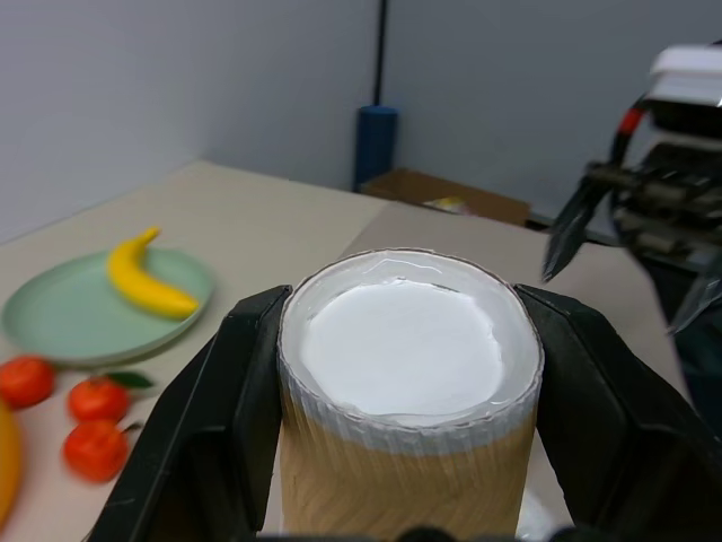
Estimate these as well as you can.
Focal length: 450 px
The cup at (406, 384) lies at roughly 7.8 centimetres from the camera.
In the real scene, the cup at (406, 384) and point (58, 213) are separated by 71.2 centimetres, point to point.
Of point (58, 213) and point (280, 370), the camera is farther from point (58, 213).
